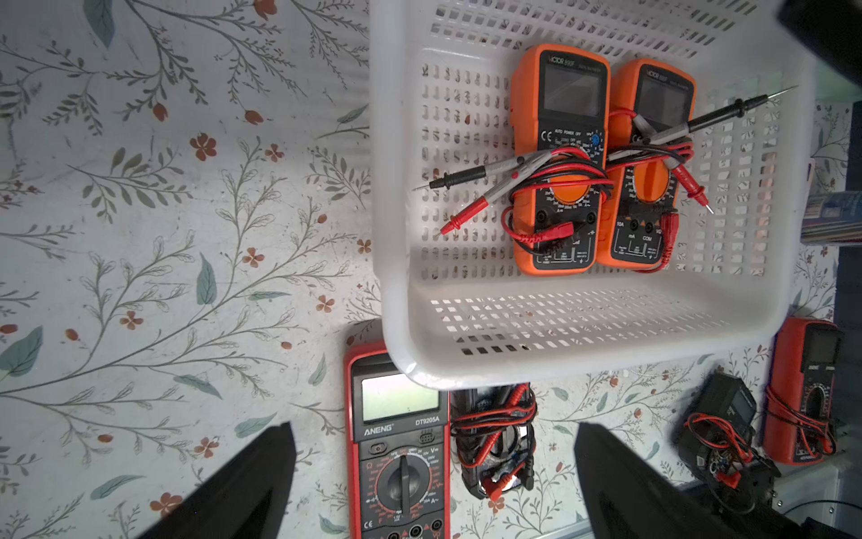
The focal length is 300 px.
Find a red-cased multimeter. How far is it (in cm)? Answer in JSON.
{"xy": [396, 414], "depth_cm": 24.3}
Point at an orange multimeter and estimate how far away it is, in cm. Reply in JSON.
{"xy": [561, 81], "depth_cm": 24.1}
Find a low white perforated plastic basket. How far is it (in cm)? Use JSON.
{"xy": [480, 324], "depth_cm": 22.6}
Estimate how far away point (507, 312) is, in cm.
24.6
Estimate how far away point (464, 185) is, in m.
0.275
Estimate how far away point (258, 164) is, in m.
0.225
